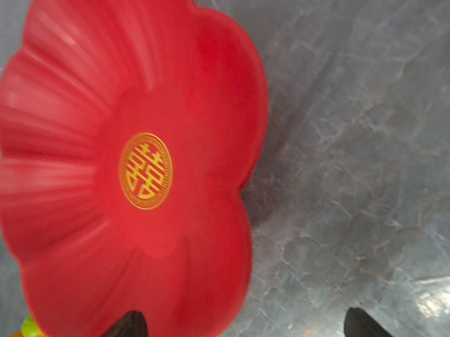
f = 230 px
Up or down relative to the camera picture to get the arm pointing at the red bowl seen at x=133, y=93?
=> up
Up or down relative to the camera picture to get the arm pointing at the gold emblem?
=> up
Moving forward 0.2 metres along where it's aimed, does the hand stay short of the red bowl?
=> no
The gold emblem — how far ahead of the fingertips along the approach axis? Answer in meters.
=> 0.122
Would you say the gold emblem is left or right of the gripper?
=> left
